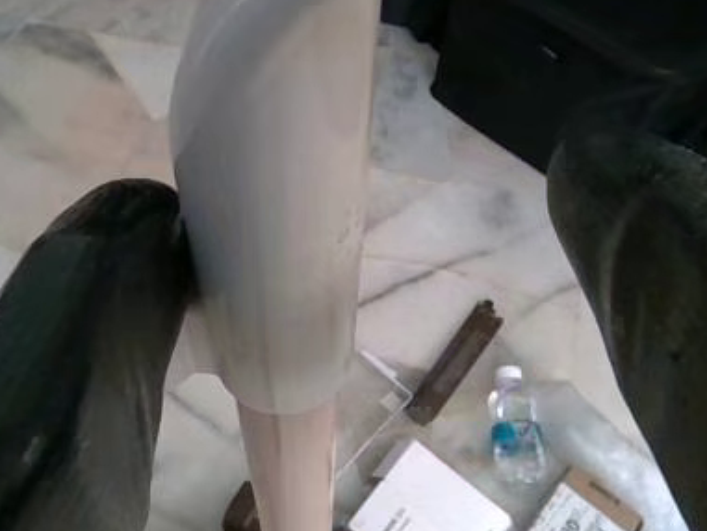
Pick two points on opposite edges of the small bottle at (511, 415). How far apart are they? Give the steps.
Actual span ≈ 12.0 cm
Endpoints: (501, 366), (525, 483)
Span in the image = √((525 − 501)² + (483 − 366)²) = 119 px
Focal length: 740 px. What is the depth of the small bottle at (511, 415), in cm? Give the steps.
Distance = focal length × actual span / span in the image = 740 × 12.0 / 119 = 74.6 cm
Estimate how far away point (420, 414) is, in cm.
78.0
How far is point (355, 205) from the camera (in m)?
0.09
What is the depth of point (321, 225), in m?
0.09
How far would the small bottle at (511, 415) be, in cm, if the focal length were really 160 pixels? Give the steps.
Distance = focal length × actual span / span in the image = 160 × 12.0 / 119 = 16.1 cm
